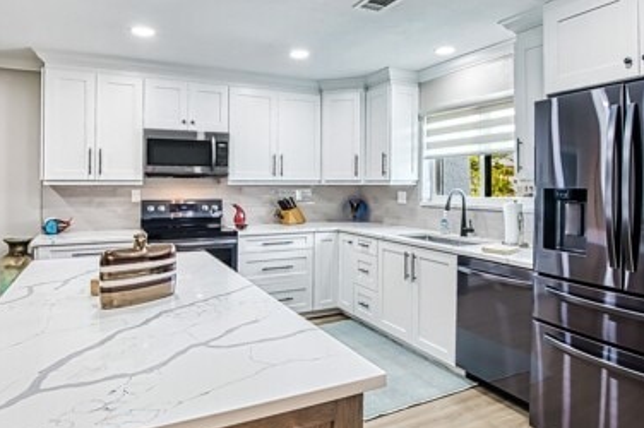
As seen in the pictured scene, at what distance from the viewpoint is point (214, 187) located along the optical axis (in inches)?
179

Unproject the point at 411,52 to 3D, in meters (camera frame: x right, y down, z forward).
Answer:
(0.74, -1.33, 3.69)

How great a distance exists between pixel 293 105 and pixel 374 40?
4.66 ft

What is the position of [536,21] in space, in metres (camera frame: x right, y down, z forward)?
(1.31, -1.18, 2.74)

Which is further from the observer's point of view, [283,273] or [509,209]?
[283,273]

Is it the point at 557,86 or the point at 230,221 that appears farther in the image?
the point at 230,221

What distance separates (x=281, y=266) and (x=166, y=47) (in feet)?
6.93

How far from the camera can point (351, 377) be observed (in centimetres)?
103

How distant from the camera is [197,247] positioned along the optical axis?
3859 millimetres

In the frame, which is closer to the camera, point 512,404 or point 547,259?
point 547,259

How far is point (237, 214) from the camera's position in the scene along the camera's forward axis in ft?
14.6

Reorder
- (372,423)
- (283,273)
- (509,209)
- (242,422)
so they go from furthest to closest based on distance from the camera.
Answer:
(283,273) > (509,209) > (372,423) > (242,422)

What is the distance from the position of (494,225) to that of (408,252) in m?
0.74

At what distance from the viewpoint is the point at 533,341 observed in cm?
245

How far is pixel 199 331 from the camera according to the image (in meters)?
1.34

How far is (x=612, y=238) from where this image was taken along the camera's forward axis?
2.01 m

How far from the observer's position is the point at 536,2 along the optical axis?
261cm

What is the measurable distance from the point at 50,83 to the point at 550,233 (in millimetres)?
3787

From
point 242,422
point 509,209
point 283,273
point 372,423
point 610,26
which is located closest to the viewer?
point 242,422

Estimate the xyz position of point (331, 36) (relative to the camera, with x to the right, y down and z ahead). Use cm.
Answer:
(7, -130, 329)

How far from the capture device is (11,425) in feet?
2.64

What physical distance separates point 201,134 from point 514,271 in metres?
2.89

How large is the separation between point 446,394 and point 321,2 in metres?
2.55
